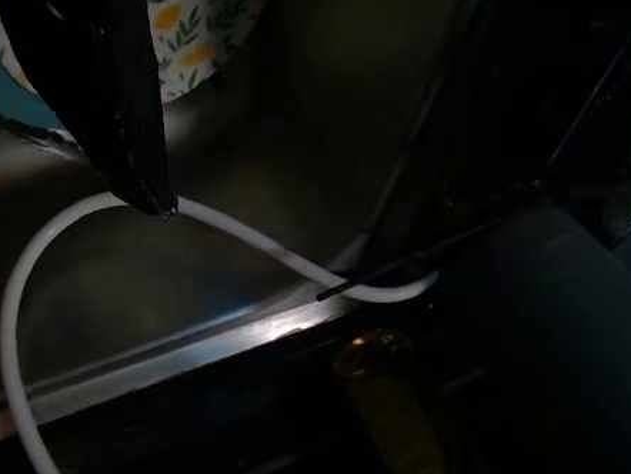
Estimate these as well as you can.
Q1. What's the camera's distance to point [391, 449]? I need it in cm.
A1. 42.7 centimetres

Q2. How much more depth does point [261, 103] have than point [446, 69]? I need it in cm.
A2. 14.2 centimetres

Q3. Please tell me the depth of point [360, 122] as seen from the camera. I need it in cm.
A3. 35.7 centimetres

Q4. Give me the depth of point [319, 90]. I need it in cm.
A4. 38.2 centimetres

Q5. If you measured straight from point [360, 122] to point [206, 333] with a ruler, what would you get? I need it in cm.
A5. 17.3 centimetres

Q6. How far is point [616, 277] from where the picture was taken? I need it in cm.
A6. 37.7 centimetres

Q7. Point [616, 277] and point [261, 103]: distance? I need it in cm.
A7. 27.1 centimetres

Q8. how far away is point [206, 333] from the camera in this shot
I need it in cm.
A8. 38.6 centimetres

